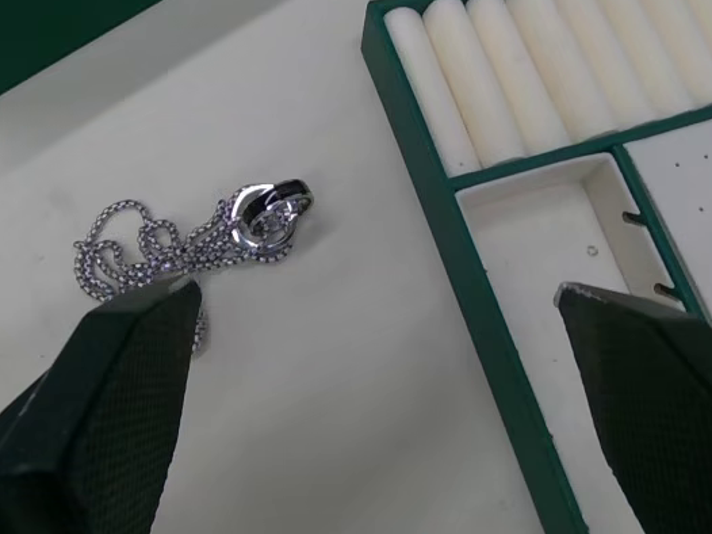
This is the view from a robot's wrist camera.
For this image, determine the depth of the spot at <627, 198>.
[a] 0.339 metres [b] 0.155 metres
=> [b] 0.155 metres
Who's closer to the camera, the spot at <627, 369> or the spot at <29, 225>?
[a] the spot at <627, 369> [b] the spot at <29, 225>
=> [a] the spot at <627, 369>
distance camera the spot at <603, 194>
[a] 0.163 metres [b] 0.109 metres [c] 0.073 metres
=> [a] 0.163 metres
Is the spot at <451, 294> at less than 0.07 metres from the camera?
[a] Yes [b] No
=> [b] No
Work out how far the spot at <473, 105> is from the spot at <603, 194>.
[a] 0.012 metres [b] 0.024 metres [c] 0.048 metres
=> [c] 0.048 metres
